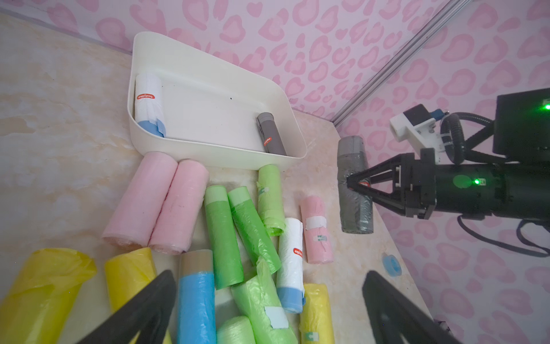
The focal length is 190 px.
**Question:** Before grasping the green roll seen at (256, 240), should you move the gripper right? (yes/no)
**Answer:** No

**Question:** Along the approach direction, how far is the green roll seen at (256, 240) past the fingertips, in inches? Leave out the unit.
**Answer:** 6.8

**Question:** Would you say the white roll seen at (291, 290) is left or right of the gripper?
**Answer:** right

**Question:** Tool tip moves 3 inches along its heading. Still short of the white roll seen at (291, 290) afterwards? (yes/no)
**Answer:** Yes

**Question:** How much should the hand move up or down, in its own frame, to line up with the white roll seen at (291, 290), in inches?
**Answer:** down by 7.9

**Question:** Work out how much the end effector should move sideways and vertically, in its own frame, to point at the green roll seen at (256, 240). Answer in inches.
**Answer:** left by 0.8, down by 5.9

